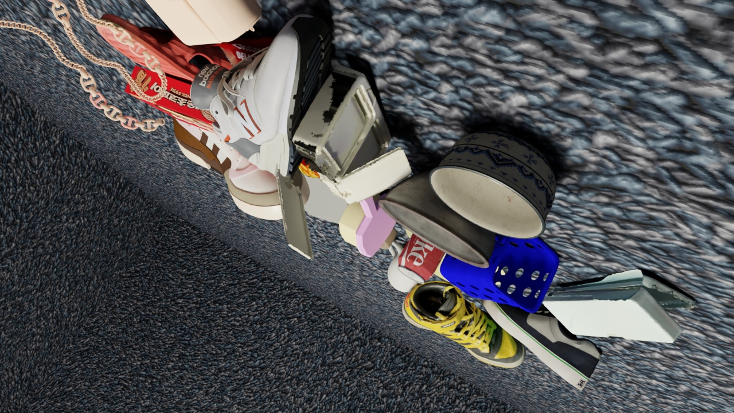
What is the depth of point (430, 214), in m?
0.58
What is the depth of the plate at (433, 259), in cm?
86.9
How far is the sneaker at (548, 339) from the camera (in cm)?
86.4
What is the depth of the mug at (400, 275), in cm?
98.3
